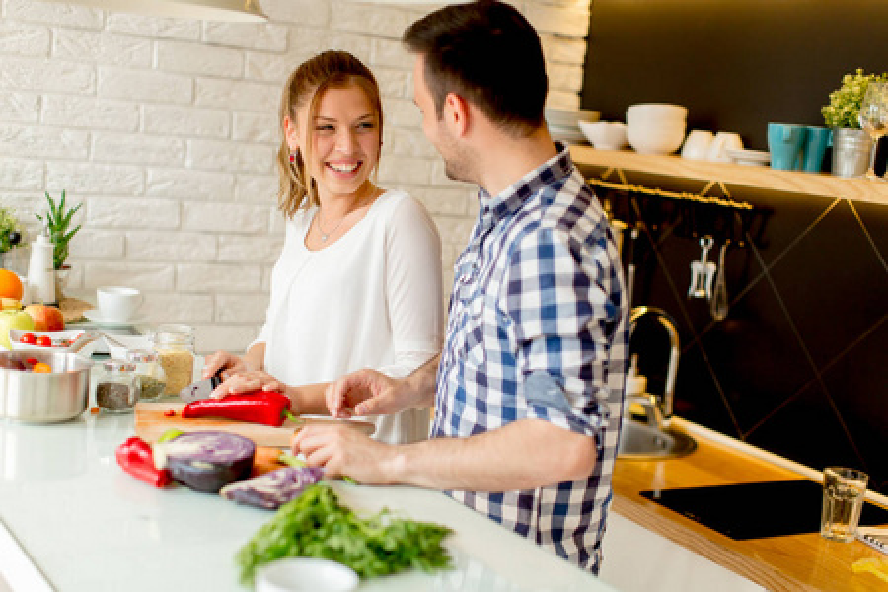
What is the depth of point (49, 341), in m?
2.12
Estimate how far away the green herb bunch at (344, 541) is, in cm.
128.2
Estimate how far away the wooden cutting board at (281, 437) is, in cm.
176.4
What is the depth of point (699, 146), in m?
3.31
